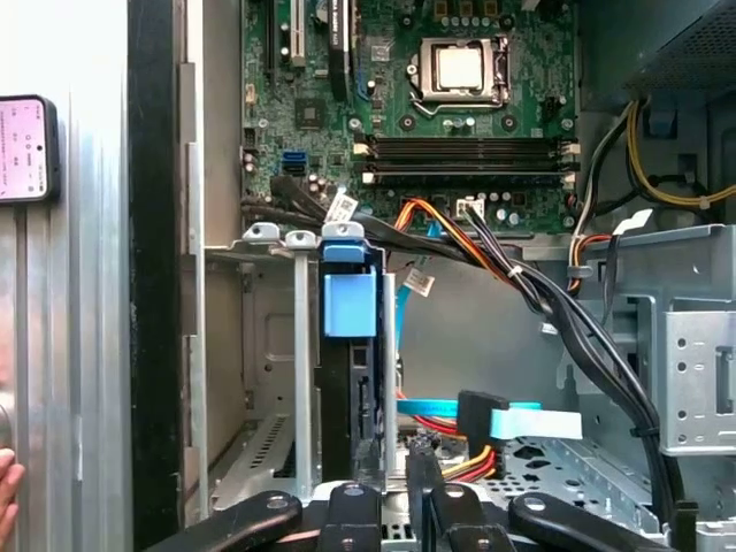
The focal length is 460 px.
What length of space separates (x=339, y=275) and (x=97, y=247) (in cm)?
24.8

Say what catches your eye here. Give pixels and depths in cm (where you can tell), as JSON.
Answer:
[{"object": "blue data cable", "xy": [435, 407]}, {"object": "disk", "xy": [351, 304], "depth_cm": 19.0}]

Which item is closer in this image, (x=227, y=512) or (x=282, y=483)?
(x=227, y=512)

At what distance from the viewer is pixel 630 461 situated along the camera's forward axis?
274 mm

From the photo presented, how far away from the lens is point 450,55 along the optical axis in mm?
327

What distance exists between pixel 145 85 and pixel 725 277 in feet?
0.837

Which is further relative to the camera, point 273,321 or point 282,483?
point 273,321

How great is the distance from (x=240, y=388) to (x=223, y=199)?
134 mm

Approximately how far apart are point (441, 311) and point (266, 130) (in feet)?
0.612

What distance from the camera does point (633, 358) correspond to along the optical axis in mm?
337

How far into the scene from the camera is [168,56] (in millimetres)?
171

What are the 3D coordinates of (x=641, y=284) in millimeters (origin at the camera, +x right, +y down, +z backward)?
(156, 2, -258)

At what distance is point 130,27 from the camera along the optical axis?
171mm

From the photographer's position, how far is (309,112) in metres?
0.328

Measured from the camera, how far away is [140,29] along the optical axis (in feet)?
0.561

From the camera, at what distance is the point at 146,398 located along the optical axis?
0.171 m

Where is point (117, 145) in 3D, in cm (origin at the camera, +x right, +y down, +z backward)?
(-19.0, -10.3, -34.3)

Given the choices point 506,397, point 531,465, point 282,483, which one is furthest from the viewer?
point 506,397
